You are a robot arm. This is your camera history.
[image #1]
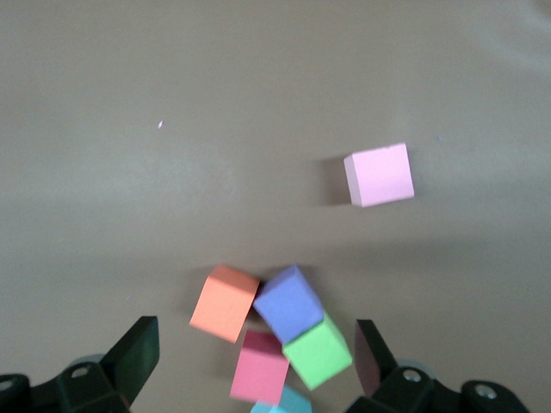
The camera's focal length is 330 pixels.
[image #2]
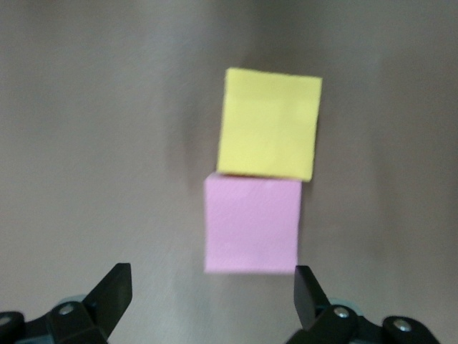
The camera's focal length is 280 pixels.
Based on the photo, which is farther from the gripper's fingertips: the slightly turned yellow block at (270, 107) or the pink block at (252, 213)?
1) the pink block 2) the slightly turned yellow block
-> 2) the slightly turned yellow block
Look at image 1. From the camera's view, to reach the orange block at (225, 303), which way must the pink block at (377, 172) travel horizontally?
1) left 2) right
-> 1) left
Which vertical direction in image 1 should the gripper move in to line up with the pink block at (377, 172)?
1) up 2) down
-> 1) up
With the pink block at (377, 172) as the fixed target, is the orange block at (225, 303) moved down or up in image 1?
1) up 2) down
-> 1) up
